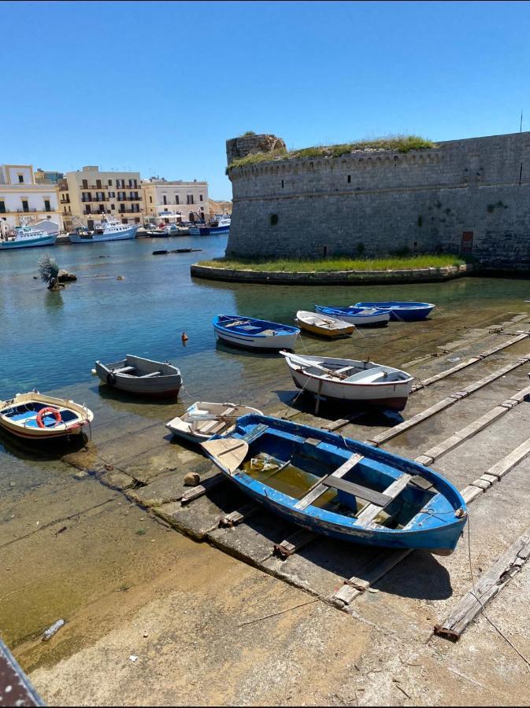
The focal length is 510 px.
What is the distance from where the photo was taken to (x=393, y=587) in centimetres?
461

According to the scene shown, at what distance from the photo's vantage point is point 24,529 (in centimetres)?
632

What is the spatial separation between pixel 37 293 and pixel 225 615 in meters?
27.8

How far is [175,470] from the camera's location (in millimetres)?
7520

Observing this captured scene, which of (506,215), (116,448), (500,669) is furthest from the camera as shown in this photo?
(506,215)

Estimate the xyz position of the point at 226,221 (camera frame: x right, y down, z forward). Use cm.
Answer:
(-570, -1959, 7600)

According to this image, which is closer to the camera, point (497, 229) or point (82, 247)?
point (497, 229)

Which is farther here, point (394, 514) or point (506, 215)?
point (506, 215)

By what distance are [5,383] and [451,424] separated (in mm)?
10349

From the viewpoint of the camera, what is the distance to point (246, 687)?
365 centimetres

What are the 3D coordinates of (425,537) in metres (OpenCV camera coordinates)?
(1.44, 1.65, 4.61)

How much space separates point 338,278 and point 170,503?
18.9 metres

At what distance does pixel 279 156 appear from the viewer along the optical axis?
94.0ft

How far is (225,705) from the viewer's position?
3.51 m

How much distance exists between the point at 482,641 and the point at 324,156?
2611 cm

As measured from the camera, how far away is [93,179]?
76375mm

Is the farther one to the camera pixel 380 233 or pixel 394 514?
pixel 380 233

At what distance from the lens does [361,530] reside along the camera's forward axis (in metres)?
4.84

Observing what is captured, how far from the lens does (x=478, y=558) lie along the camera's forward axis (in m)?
4.89

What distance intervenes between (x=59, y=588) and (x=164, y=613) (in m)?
1.33

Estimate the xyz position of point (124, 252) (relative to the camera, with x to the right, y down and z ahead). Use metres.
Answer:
(-14.84, -10.74, 54.19)

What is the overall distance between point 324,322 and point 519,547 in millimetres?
11171

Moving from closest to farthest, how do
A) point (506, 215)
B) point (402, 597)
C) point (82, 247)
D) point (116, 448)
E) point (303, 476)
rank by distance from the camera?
point (402, 597) → point (303, 476) → point (116, 448) → point (506, 215) → point (82, 247)
